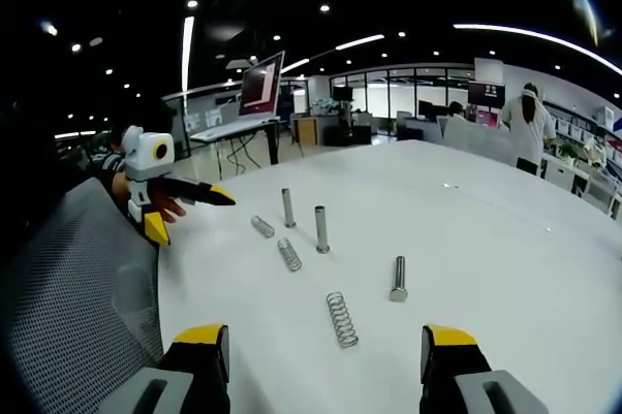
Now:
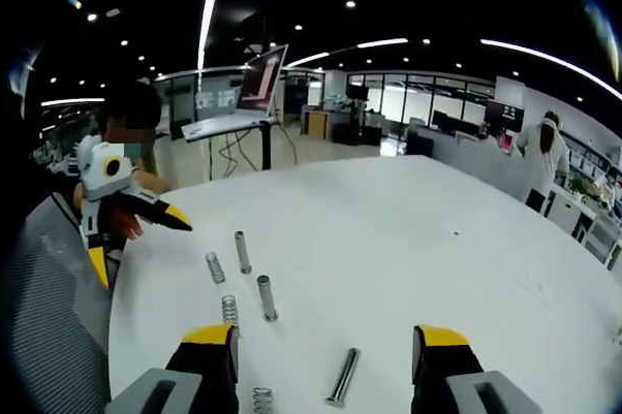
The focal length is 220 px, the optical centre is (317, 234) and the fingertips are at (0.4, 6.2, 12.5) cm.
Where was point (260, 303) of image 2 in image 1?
[313, 237]
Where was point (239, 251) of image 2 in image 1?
[285, 207]
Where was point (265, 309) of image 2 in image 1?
[318, 241]
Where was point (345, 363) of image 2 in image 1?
[396, 266]
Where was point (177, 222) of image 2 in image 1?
[221, 198]
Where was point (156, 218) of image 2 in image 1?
[200, 197]
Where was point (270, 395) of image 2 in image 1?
[341, 300]
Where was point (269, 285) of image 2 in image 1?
[323, 213]
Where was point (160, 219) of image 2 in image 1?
[205, 197]
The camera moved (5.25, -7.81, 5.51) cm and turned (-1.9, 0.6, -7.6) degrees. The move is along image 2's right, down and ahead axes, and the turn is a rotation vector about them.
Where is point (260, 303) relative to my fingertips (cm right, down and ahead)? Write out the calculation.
In image 1: (313, 237)
Lens distortion: small
Corrected for the turn = (313, 237) rotated by (1.9, -0.6, 7.6) degrees = (311, 229)
Disparity in y = 229 - 303 = -74 px
Pixels from centre = 229 - 234 = -5 px
Depth = (focal length * move down - pixels from centre * move ahead) / disparity = (220 * (-7.81) - (-5) * 5.51) / (-74) = (-1718.2 - (-27.55)) / (-74) = -1690.65 / (-74) = 22.8 cm
Right of the camera ≈ -6.2 cm
Down from the camera ≈ 7.6 cm
From the fingertips = (right, down, depth) - fingertips = (-6.2, 7.6, 22.8) - (0.4, 6.2, 12.5) = (-6.6, 1.4, 10.3) cm
Between the fingers? no
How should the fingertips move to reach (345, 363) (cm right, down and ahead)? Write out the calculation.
In image 1: (396, 266)
Lens distortion: too large to triangulate
Depth by eye ≈ 17.4 cm
Right of the camera ≈ 2.6 cm
Down from the camera ≈ 11.8 cm
From the fingertips = (right, down, depth) - fingertips = (2.6, 11.8, 17.4) - (0.4, 6.2, 12.5) = (2.2, 5.6, 4.9) cm
Between the fingers? no
